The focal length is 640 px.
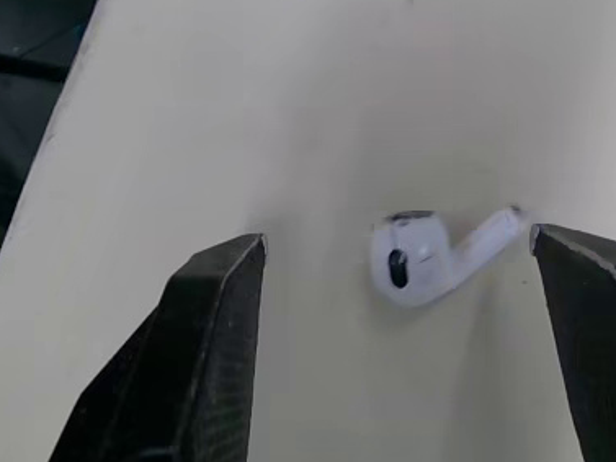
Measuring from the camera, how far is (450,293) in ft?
0.429

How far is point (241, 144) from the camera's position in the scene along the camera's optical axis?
0.131 metres

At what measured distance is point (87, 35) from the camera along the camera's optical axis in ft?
0.434

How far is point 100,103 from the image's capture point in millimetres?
133

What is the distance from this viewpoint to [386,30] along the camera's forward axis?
0.414ft

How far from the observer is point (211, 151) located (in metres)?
0.132

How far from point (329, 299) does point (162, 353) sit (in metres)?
0.065

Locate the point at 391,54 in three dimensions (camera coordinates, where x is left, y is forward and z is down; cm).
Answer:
(-1.7, 12.7, -3.6)

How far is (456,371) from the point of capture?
13.2 centimetres

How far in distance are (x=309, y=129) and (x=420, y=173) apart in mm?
24

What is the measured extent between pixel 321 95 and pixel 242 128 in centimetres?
1.7

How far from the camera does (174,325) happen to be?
7.3cm

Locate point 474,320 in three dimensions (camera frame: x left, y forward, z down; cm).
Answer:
(-3.4, 13.1, 1.8)

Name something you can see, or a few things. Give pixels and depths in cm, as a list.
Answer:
- earbud (432, 255): 12.5 cm
